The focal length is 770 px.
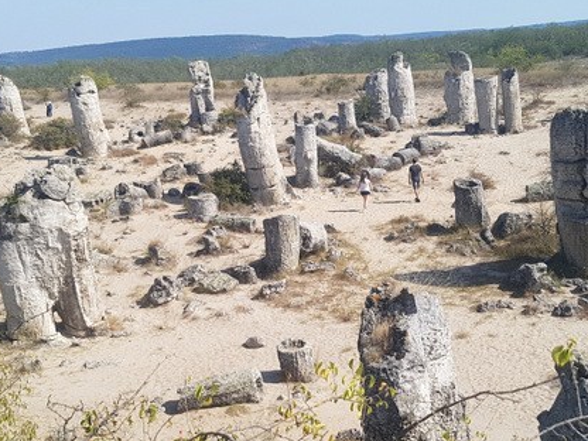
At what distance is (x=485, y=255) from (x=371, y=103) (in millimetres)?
17926

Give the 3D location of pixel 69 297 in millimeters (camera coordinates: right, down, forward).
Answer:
(-3668, 1263, 12834)

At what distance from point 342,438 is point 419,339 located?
187 centimetres

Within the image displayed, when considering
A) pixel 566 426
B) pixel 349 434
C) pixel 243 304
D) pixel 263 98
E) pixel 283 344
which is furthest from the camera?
pixel 263 98

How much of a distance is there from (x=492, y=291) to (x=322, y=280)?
10.8ft

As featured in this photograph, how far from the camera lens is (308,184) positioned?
22.2 meters

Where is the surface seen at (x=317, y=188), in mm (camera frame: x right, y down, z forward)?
(672, -907, 22051)

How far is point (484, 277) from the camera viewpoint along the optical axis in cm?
1446

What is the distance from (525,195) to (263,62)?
58.8 meters

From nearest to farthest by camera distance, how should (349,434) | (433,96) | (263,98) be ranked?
1. (349,434)
2. (263,98)
3. (433,96)

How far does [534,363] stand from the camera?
10865 mm

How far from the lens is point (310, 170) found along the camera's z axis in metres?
22.2

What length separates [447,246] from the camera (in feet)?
53.1

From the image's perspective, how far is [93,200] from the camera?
2147cm

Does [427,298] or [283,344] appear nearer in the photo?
[427,298]

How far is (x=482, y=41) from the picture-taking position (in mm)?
74029

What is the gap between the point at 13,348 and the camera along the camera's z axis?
12.4m

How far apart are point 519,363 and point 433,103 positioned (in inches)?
1101

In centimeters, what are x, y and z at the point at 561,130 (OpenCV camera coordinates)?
(485, -162, 1385)

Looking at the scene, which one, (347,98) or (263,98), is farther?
(347,98)

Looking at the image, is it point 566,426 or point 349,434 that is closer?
point 566,426

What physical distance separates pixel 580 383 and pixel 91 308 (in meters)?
8.53

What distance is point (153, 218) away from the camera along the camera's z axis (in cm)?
2001
